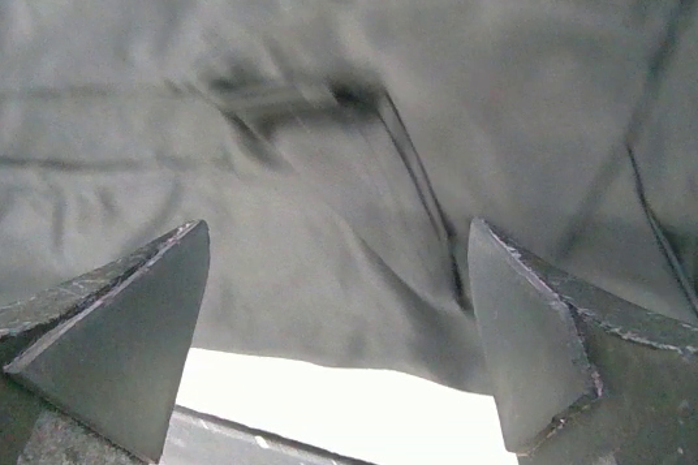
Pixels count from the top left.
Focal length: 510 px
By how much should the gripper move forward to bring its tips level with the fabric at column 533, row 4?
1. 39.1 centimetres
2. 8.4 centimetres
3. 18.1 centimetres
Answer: 2
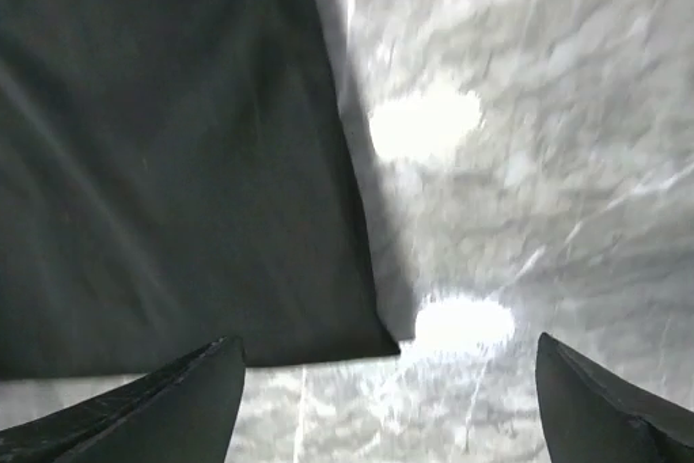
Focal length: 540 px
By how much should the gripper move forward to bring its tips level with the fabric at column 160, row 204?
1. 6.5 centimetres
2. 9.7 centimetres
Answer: 2
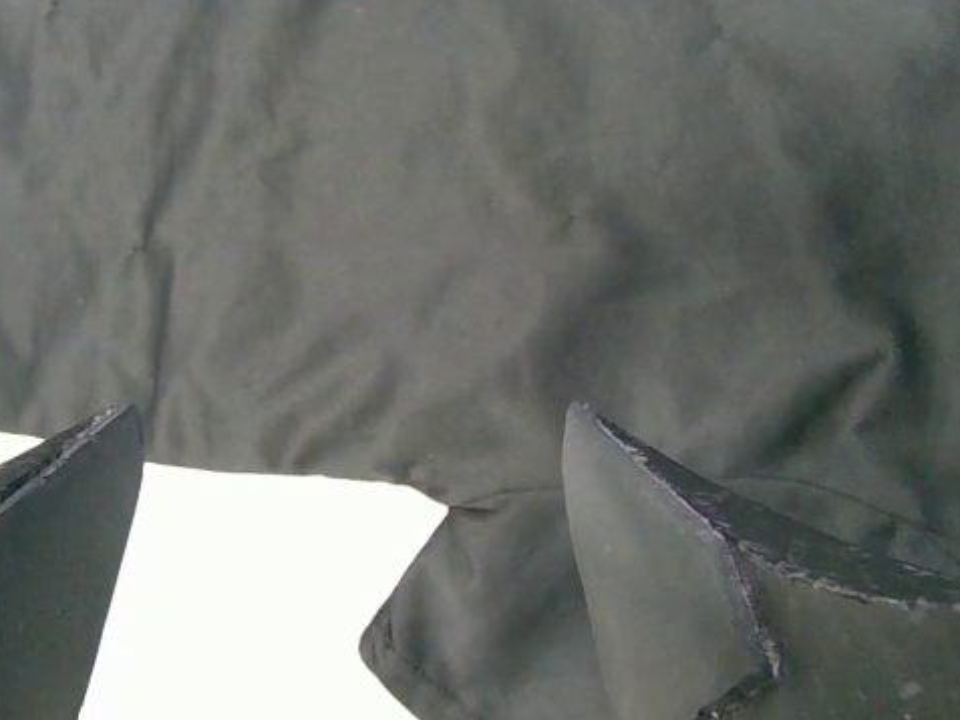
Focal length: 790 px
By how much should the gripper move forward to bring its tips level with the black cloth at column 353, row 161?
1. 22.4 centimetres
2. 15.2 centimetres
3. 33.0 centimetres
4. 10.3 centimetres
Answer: 2
